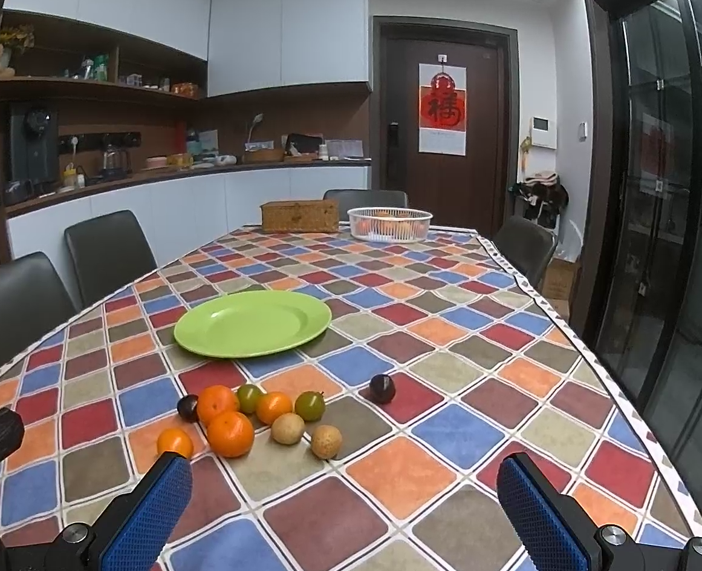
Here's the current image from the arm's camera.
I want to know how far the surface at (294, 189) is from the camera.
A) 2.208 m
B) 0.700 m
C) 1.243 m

A

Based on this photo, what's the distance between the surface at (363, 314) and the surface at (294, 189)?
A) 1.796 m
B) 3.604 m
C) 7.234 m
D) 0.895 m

A

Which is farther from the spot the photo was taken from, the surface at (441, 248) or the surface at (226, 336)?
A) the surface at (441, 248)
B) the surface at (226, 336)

A

